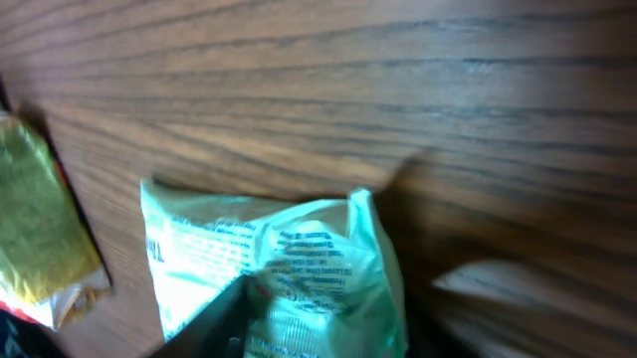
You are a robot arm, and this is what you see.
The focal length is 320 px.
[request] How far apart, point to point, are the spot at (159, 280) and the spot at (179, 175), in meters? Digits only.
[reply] 0.043
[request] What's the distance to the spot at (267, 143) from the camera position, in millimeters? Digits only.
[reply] 102
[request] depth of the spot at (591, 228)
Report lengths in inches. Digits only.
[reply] 2.5
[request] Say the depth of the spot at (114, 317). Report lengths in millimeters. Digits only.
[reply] 255
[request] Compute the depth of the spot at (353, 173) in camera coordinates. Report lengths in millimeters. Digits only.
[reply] 89
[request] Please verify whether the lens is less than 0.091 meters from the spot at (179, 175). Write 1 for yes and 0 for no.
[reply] 0
